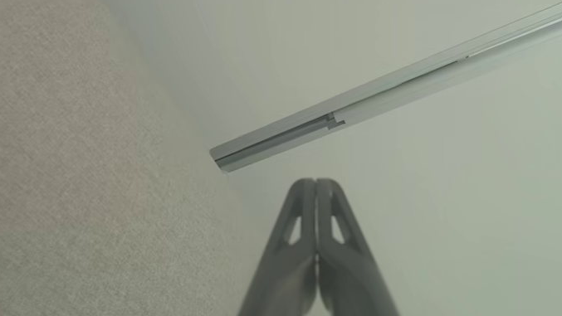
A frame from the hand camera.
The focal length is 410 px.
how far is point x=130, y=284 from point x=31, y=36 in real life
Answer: Approximately 6.2 inches.
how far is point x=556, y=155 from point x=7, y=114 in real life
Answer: Approximately 36.4 inches.
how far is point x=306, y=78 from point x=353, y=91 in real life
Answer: Approximately 3.5 inches.
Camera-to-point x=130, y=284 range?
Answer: Close to 9.7 inches.
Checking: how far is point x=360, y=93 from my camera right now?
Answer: That's 29.2 inches.
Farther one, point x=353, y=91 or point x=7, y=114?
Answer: That would be point x=353, y=91.
